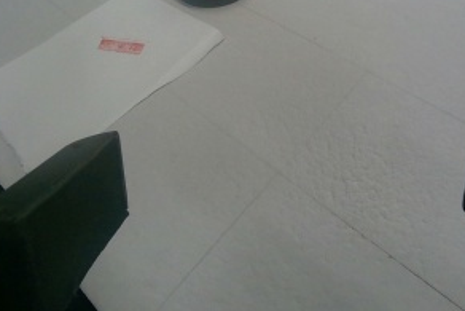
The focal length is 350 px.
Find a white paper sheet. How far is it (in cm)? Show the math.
Pixel: (53, 98)
Endpoints: (0, 130), (187, 14)
Span in the image = sqrt((187 - 0)^2 + (130 - 14)^2) = 220 px
Real span ≈ 15.0 cm
Distance = focal length * real span / span in the image = 350 * 15.0 / 220 = 23.9 cm
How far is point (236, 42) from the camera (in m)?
0.249
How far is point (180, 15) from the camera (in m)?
0.269
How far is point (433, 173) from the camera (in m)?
0.185
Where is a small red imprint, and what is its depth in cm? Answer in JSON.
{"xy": [112, 45], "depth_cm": 25.6}
